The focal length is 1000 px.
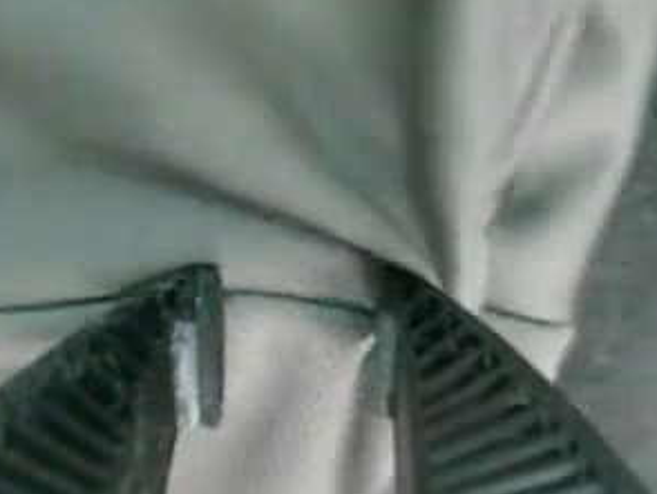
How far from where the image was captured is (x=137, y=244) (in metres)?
0.135

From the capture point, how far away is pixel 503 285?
0.136 metres

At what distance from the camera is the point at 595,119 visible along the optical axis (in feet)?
0.430

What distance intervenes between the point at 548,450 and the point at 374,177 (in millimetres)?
47

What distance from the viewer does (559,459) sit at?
0.099 m

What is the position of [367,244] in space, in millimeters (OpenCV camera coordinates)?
(5, 0, 136)

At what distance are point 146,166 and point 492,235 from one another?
47 millimetres

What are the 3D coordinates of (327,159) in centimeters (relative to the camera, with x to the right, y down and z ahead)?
(0.0, -1.2, 13.4)

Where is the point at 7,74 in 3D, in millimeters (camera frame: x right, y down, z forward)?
(-42, -23, 131)

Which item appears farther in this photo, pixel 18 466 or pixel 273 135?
pixel 273 135

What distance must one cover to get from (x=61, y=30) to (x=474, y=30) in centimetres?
5.3

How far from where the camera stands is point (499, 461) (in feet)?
0.324

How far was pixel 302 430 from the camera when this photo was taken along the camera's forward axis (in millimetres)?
143

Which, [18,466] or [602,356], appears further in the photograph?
[602,356]

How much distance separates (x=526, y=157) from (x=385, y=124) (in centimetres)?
1.9

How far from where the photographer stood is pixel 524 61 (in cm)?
12.8

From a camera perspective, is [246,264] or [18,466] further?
[246,264]

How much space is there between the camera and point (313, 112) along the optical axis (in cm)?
13.3

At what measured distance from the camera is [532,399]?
4.21 inches
